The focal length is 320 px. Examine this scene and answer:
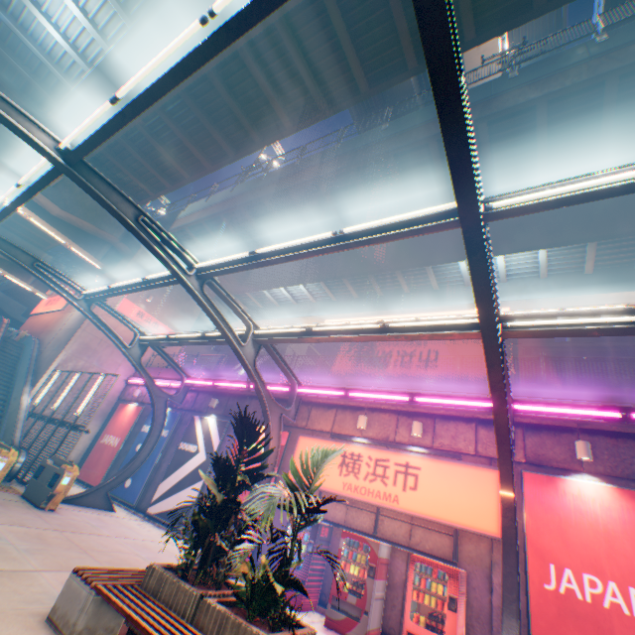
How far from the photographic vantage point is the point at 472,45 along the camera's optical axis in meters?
9.77

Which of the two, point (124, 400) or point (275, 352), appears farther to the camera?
point (124, 400)

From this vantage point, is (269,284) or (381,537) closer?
(381,537)

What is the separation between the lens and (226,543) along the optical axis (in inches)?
205

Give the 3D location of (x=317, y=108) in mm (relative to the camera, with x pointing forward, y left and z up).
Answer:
(12922, -20, 8500)

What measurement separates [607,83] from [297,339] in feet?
40.3

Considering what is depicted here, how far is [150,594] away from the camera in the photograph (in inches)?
181

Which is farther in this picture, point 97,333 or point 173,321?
point 173,321

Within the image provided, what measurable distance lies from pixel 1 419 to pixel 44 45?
55.5 ft

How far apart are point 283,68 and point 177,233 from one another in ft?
45.7

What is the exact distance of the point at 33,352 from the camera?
19250 millimetres

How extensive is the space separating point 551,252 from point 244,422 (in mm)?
16223

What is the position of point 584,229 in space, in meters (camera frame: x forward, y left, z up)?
(12.16, -10.24, 3.36)

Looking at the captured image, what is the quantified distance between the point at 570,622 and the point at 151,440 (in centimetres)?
1522

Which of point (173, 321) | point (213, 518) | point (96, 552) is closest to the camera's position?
point (213, 518)

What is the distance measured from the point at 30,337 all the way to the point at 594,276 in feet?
109

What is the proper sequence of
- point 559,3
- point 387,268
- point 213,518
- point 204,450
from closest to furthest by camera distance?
point 213,518 < point 559,3 < point 204,450 < point 387,268

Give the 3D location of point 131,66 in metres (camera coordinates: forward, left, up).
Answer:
(11.66, 6.83, 9.20)

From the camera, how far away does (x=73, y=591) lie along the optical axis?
14.8ft

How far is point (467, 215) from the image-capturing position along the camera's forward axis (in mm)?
4660

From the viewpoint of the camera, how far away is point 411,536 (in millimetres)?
8812

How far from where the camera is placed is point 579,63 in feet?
34.0

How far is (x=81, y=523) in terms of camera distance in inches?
387
